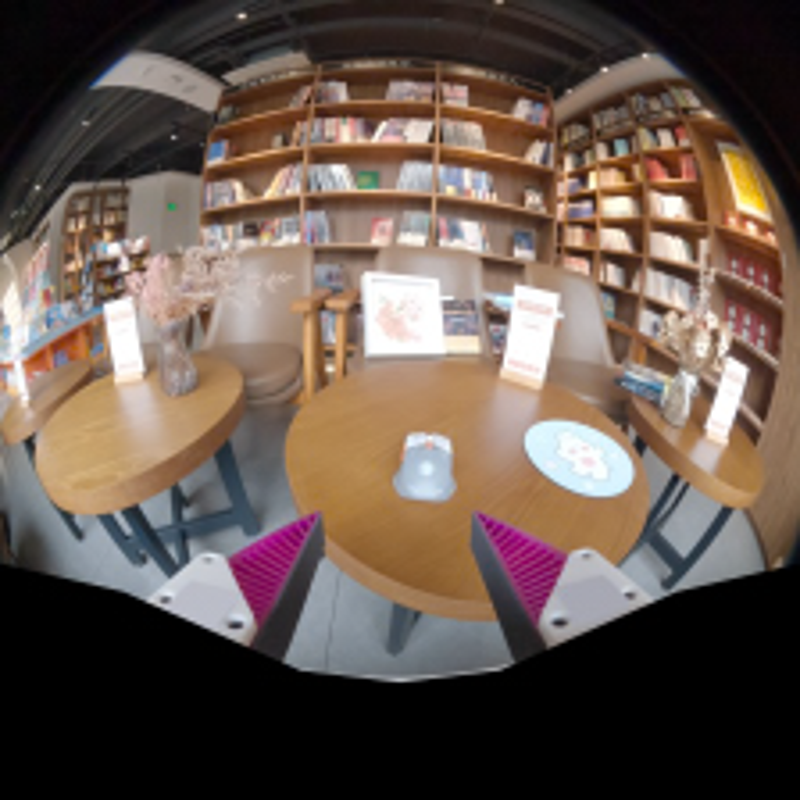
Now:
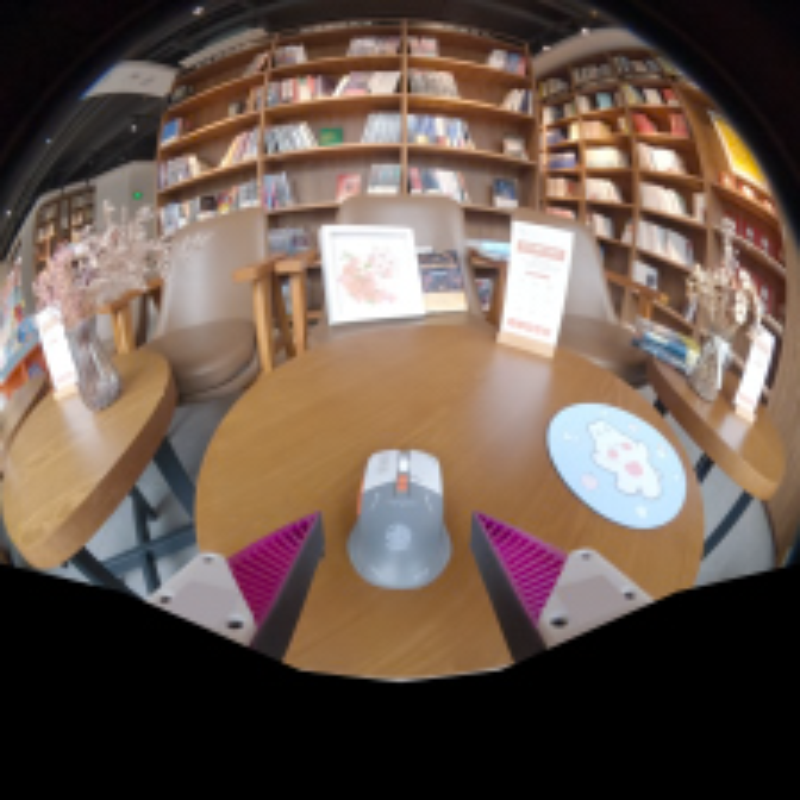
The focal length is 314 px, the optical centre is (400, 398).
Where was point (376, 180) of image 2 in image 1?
[408, 226]
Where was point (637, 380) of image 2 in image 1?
[618, 416]
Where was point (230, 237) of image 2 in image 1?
[280, 269]
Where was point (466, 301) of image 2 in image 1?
[479, 345]
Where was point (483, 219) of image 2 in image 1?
[502, 269]
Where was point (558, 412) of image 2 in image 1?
[536, 424]
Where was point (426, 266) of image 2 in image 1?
[448, 312]
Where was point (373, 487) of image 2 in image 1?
[411, 446]
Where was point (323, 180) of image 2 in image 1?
[358, 221]
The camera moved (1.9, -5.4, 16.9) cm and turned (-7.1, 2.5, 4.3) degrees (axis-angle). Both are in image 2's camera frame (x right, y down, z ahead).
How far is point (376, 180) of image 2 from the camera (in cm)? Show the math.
In image 1: (408, 226)
Lens distortion: too large to triangulate
Depth by eye ≈ 148.4 cm
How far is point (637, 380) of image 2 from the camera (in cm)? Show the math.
In image 1: (618, 416)
Lens distortion: too large to triangulate
Depth by eye ≈ 73.2 cm
